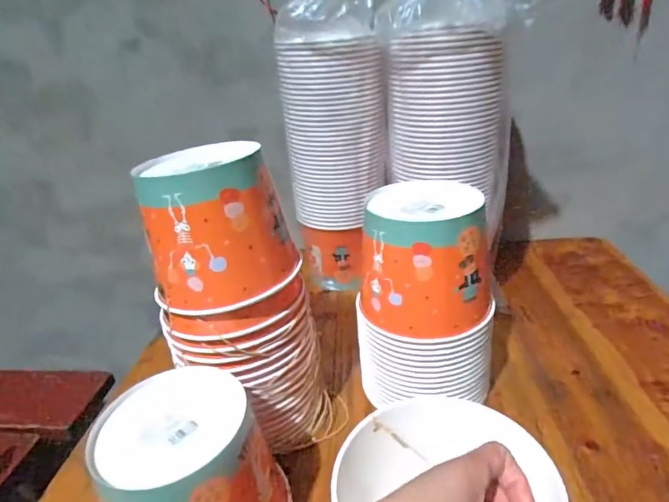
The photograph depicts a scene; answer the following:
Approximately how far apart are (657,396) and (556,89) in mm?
555

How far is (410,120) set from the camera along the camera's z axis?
2.178ft

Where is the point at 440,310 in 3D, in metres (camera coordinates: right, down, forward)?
(0.112, 0.062, 0.464)

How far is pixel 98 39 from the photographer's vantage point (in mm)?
853

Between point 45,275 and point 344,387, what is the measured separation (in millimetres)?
966

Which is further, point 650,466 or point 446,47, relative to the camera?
point 446,47

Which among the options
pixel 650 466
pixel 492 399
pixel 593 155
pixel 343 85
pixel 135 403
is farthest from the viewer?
pixel 593 155

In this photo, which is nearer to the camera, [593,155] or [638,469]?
[638,469]

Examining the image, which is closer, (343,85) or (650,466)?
(650,466)

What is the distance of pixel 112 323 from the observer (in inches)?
49.46

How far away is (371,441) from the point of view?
1.272 feet

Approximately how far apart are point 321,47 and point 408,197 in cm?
26.4

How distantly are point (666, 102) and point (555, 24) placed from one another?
0.267 m

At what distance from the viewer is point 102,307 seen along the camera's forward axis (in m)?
1.242

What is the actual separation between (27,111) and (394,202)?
2.868 feet

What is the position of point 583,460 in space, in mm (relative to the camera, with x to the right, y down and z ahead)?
(267, 225, 473)

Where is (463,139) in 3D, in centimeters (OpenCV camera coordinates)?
(19.2, -16.5, 65.7)

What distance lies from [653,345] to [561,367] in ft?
0.455

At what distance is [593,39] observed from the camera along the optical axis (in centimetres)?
77.5

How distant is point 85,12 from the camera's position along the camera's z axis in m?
0.831

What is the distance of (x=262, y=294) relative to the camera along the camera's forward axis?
0.451 m

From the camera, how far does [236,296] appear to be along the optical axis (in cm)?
43.7

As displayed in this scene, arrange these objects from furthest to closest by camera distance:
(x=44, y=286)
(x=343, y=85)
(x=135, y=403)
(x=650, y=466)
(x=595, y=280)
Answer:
1. (x=44, y=286)
2. (x=595, y=280)
3. (x=343, y=85)
4. (x=650, y=466)
5. (x=135, y=403)
